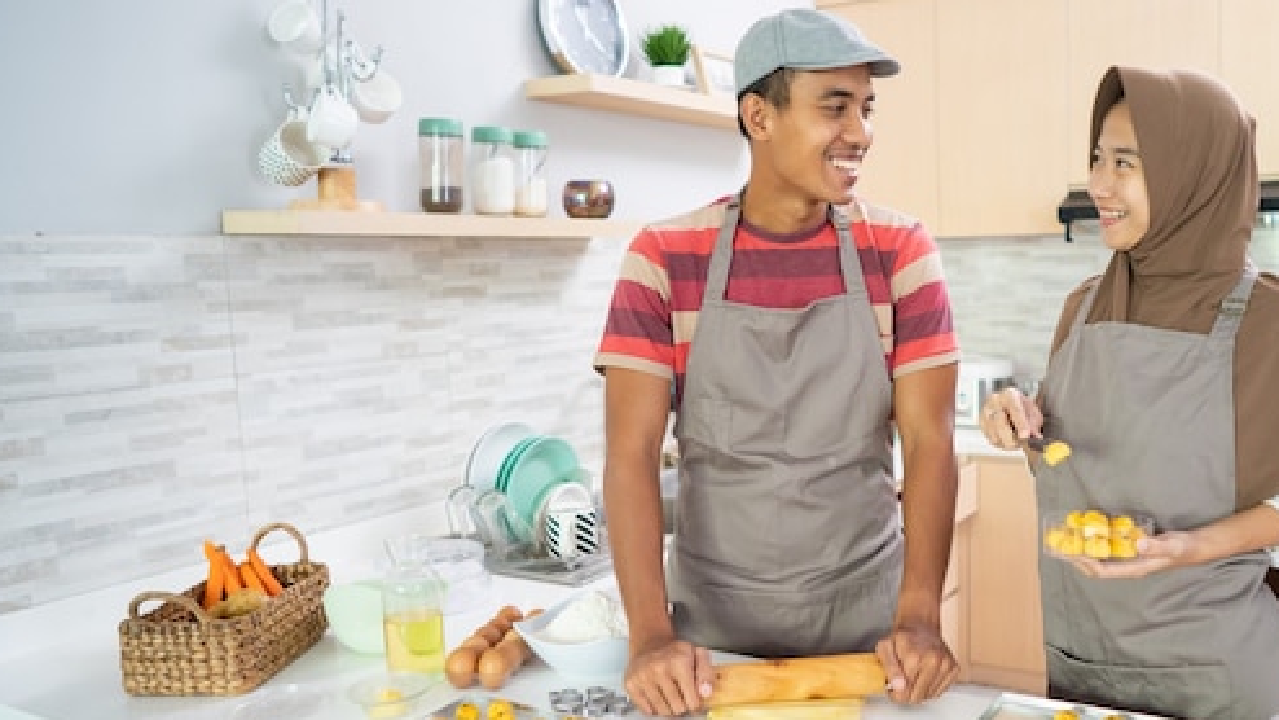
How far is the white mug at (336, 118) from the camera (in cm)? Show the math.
Edges: (338, 90), (320, 146)
True span: about 11.2 cm
Apparent span = sqrt((338 - 320)^2 + (146 - 90)^2) = 59 px
Focal length: about 1140 px
Depth = focal length * true span / apparent span = 1140 * 11.2 / 59 = 216.4 cm
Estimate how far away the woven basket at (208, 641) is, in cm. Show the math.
Edges: (121, 685), (329, 574)
True span: about 34.6 cm
Apparent span = sqrt((329 - 121)^2 + (685 - 574)^2) = 236 px
Depth = focal length * true span / apparent span = 1140 * 34.6 / 236 = 167.1 cm
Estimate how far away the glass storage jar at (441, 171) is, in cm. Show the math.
Edges: (441, 117), (442, 213)
True span: about 20.9 cm
Apparent span = sqrt((442 - 441)^2 + (213 - 117)^2) = 96 px
Depth = focal length * true span / apparent span = 1140 * 20.9 / 96 = 248.2 cm
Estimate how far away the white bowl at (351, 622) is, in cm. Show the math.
Edges: (357, 580), (357, 653)
True span: about 11.8 cm
Apparent span = 653 - 580 = 73 px
Depth = focal length * true span / apparent span = 1140 * 11.8 / 73 = 184.3 cm
